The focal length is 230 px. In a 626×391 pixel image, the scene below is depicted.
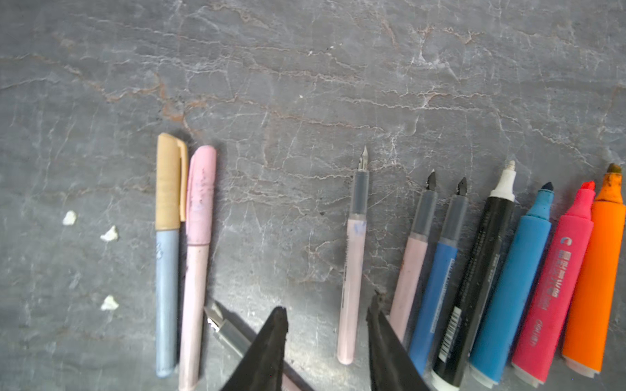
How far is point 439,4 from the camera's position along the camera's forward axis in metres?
0.163

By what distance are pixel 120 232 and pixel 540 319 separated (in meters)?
0.266

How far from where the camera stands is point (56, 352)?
0.515 feet

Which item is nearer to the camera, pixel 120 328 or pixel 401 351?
pixel 401 351

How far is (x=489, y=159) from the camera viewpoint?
0.153 metres

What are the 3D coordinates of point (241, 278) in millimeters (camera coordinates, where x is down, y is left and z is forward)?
(49, 45, 154)

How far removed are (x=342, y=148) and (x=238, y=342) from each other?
0.436ft

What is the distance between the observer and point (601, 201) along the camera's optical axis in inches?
5.44

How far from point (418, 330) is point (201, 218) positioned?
0.145m

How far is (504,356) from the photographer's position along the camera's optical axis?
0.131 meters

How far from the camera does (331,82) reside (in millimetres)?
162

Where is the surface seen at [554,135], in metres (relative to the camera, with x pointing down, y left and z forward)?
(-0.039, -0.168, 0.152)

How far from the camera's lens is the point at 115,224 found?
0.531 ft

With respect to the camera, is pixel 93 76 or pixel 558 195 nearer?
pixel 558 195

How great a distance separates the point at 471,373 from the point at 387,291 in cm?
6.3

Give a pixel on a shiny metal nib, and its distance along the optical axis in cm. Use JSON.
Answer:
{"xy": [363, 161], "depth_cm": 15.6}

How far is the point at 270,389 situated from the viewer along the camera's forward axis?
84 millimetres

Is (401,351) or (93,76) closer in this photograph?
(401,351)

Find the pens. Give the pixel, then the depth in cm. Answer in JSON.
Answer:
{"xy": [517, 275], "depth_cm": 13.5}
